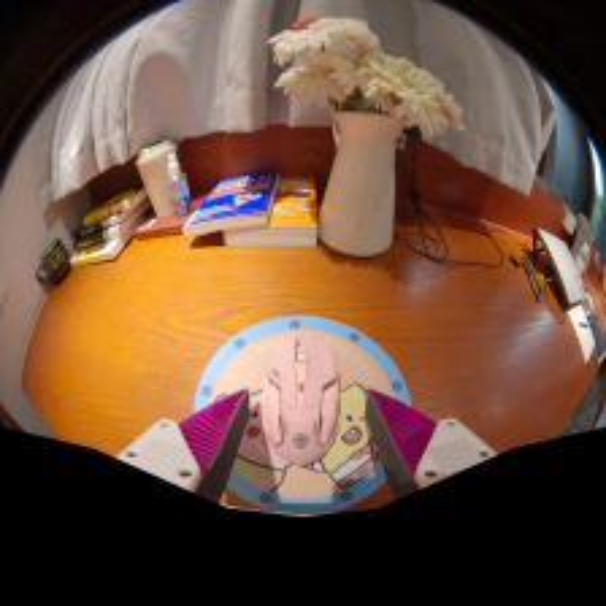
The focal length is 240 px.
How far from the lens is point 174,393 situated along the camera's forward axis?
0.213 meters

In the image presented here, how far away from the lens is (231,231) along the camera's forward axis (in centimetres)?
34.9

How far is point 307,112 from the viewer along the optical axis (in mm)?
292

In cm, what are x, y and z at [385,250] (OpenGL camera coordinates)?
(13.6, 8.6, -37.0)

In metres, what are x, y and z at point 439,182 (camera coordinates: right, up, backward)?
(0.332, 0.292, -0.451)

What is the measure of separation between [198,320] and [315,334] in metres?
0.145

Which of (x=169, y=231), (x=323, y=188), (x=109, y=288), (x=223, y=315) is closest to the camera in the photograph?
(x=223, y=315)

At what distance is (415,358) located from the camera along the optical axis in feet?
0.802

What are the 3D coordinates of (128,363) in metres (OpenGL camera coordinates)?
(-0.221, -0.078, -0.229)

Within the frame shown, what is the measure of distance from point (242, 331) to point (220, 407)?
146 mm

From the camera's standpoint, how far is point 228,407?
0.126 meters

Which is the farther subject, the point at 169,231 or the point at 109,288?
the point at 169,231

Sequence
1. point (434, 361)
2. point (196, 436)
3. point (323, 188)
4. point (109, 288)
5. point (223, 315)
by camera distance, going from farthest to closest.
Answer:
point (323, 188)
point (109, 288)
point (223, 315)
point (434, 361)
point (196, 436)

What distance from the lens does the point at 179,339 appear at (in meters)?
0.257

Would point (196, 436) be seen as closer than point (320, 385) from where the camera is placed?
Yes

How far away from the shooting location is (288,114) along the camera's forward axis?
13.44 inches

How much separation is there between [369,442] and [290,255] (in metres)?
0.276

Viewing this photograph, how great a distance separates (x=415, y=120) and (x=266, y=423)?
11.79 inches

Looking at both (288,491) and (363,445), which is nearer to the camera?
(288,491)

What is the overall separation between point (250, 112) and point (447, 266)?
0.398m

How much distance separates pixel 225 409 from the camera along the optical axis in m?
0.122

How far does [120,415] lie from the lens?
0.184 meters

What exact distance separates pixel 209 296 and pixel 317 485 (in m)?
0.261
